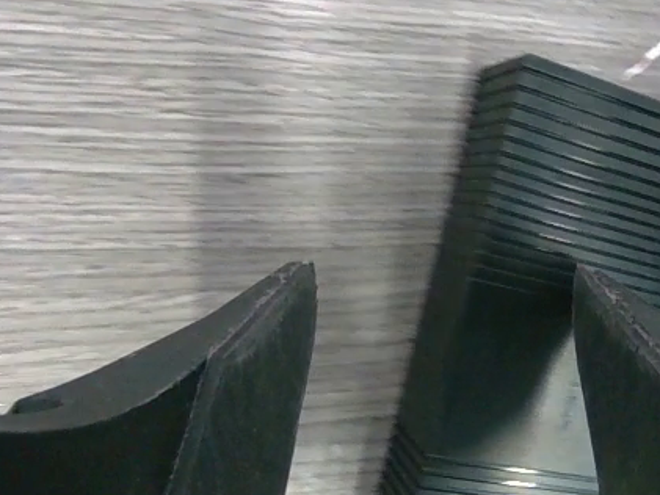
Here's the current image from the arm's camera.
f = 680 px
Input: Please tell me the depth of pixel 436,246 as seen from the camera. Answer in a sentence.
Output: Pixel 436,246 lies at roughly 16.7 cm from the camera.
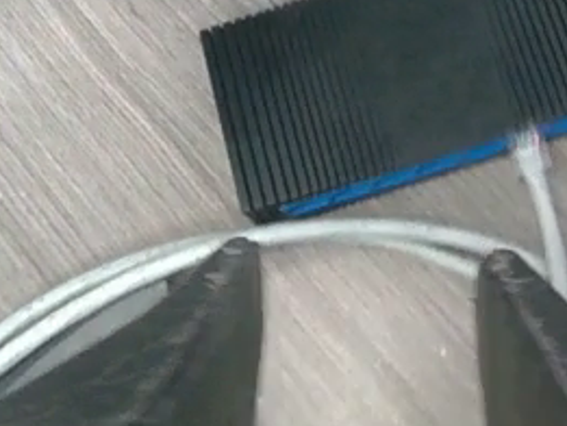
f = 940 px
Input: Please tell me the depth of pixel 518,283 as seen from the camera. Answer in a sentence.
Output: Pixel 518,283 lies at roughly 11.9 cm from the camera.
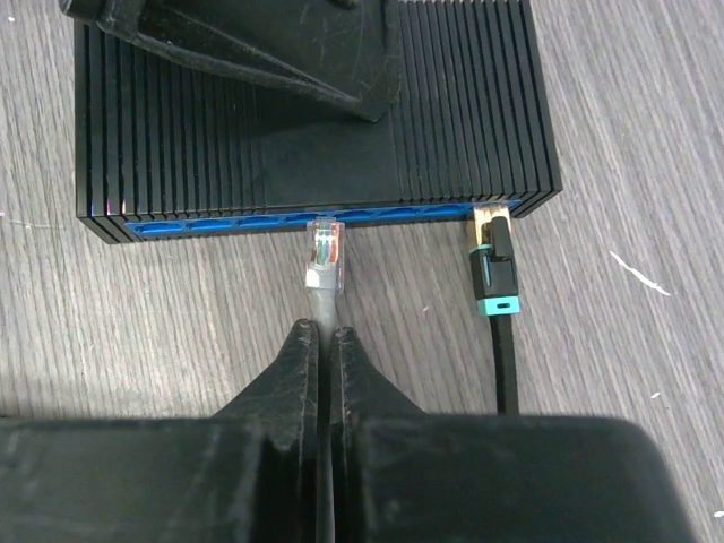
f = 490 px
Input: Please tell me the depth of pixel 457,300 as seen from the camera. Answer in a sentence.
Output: Pixel 457,300 lies at roughly 16.6 cm from the camera.
